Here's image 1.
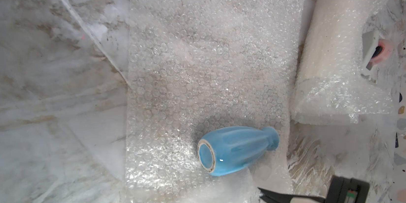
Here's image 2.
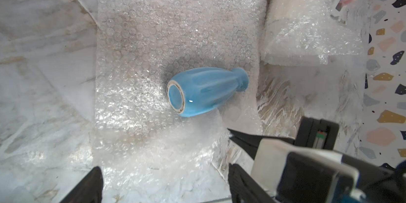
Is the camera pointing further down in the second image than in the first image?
Yes.
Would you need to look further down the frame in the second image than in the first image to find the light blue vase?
No.
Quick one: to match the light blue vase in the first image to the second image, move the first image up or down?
Up.
